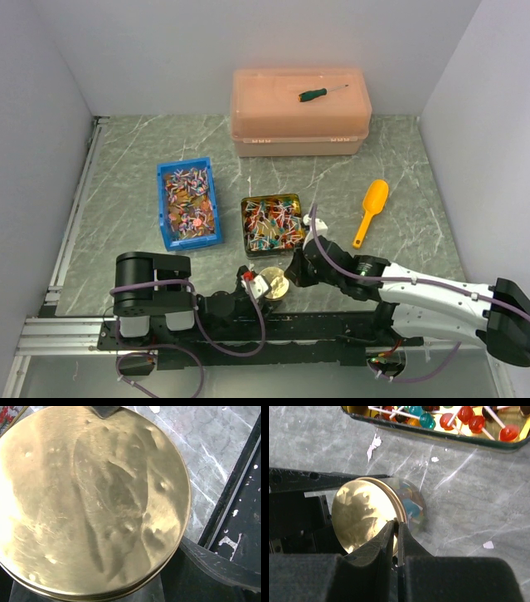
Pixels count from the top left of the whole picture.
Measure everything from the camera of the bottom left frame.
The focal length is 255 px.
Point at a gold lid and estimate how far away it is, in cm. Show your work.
Pixel: (83, 495)
Edge pixels: (68, 601), (96, 415)
Span in pixels = √((96 − 68)² + (601 − 415)²) = 188 px
True span ≈ 7.5 cm
Depth = focal length × true span ÷ span in pixels = 255 × 7.5 ÷ 188 = 10.2 cm
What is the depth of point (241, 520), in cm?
15.9
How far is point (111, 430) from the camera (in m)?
0.107
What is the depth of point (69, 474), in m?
0.098
